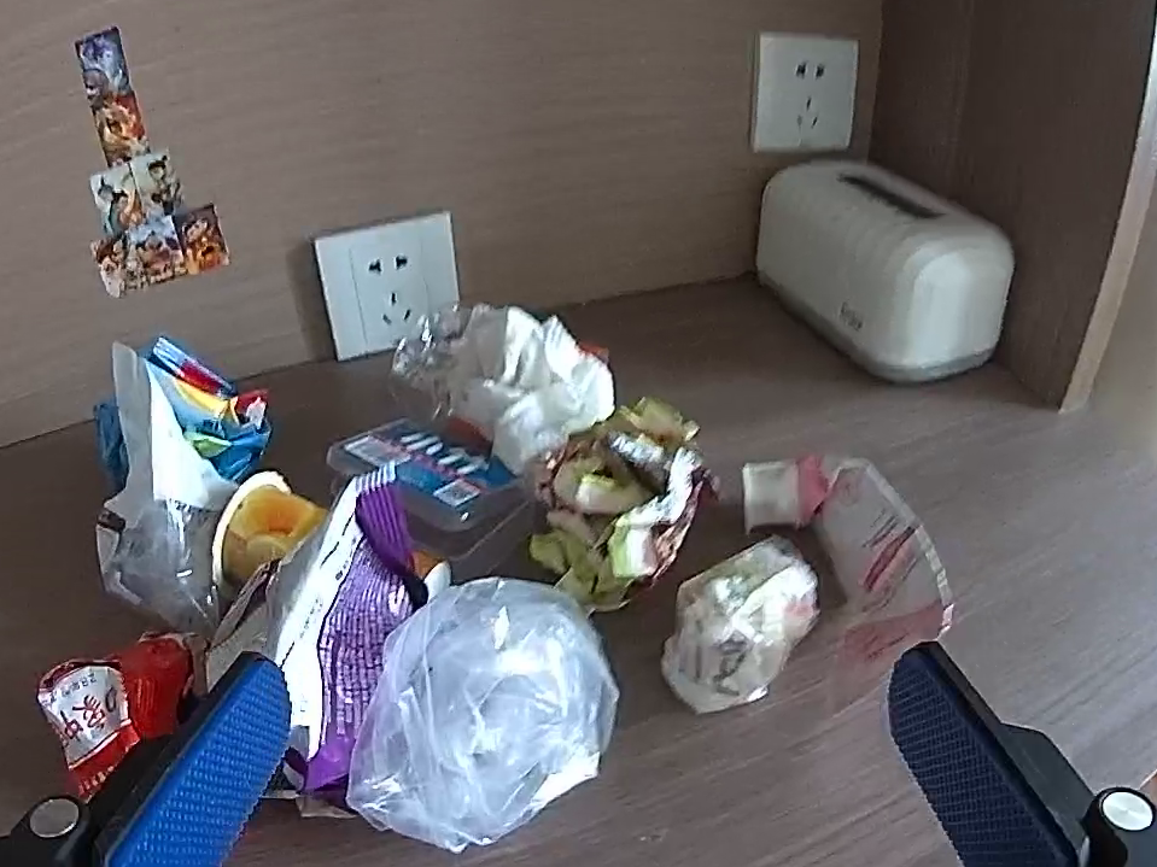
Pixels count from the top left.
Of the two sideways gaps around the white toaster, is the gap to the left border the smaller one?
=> no
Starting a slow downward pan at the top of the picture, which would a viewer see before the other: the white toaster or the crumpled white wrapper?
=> the white toaster
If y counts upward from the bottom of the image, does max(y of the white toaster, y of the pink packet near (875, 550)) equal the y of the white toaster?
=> yes
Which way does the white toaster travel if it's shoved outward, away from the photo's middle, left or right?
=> right
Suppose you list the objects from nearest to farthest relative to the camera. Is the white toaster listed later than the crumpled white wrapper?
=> yes
